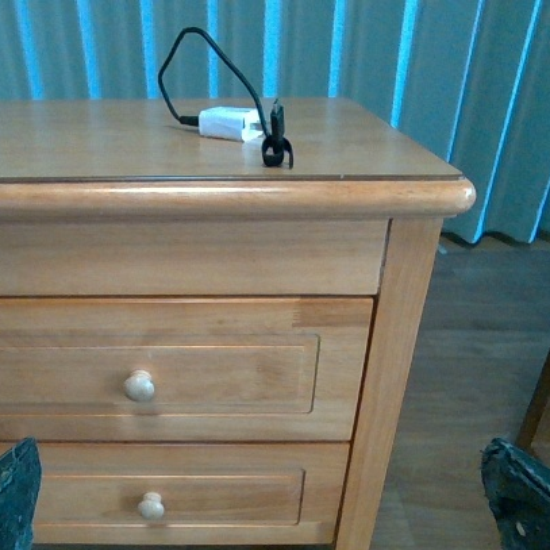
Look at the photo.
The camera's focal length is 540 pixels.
The off-center distance of the drawer located at (33, 380) from the gripper centerline is 15.7 centimetres to the left.
Along the gripper's pointing direction, the drawer located at (33, 380) lies ahead of the fingertips by 29.7 centimetres.
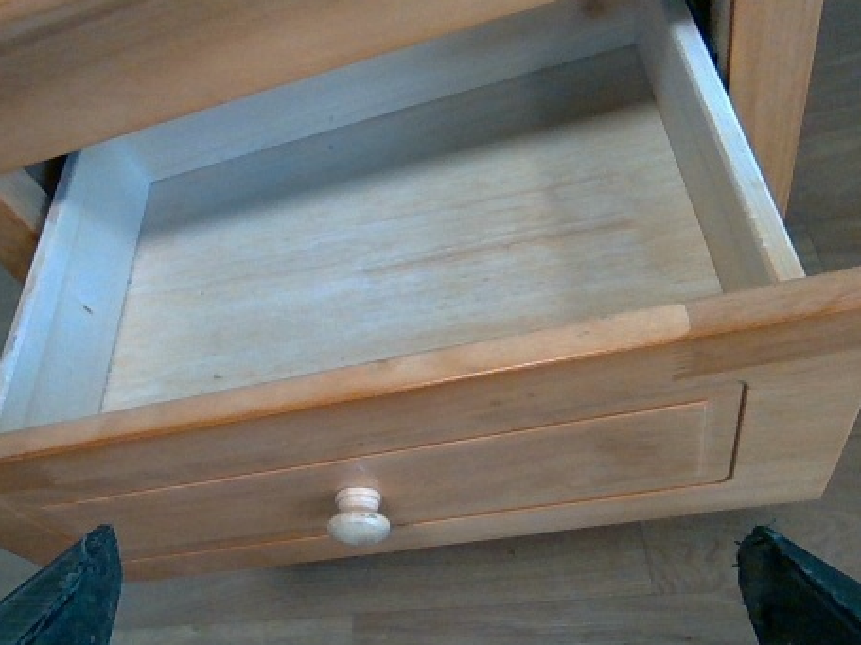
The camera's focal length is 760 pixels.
The off-center distance of the round knob located at (358, 515) from the gripper centerline is 0.6 centimetres to the left.
Along the gripper's pointing direction, the round knob located at (358, 515) lies ahead of the fingertips by 15.2 centimetres.
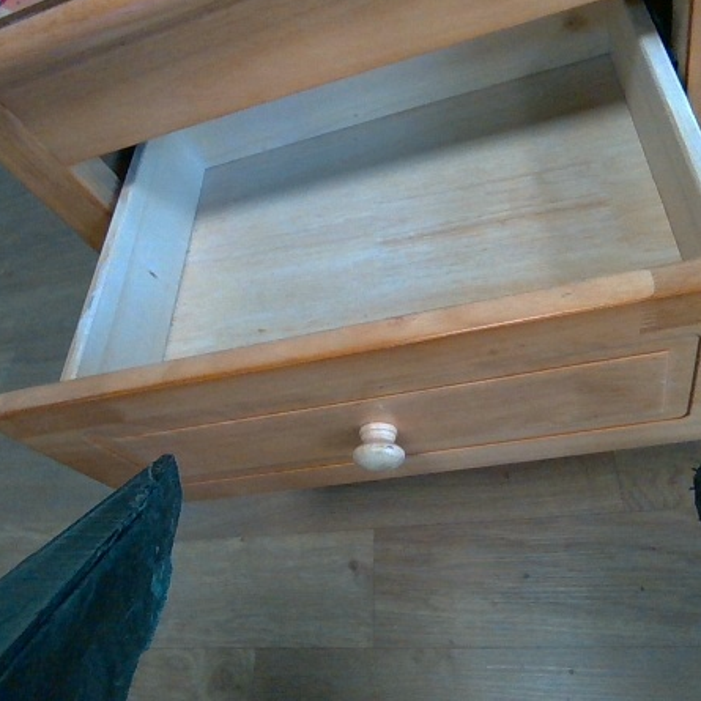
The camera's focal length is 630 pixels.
The off-center distance of the wide honey-coloured wooden drawer located at (501, 400) from the gripper centerline is 4.9 centimetres to the right.
Along the gripper's pointing direction, the wide honey-coloured wooden drawer located at (501, 400) lies ahead of the fingertips by 15.3 centimetres.
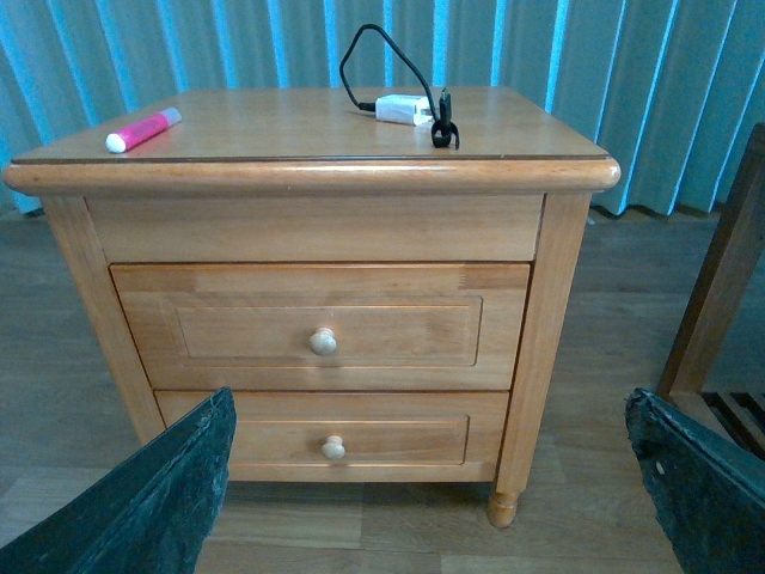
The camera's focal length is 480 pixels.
The off-center distance of the drawer located at (320, 324) from the gripper centerline is 6.7 centimetres to the left.
Along the gripper's pointing direction, the drawer located at (320, 324) lies ahead of the fingertips by 29.5 centimetres.
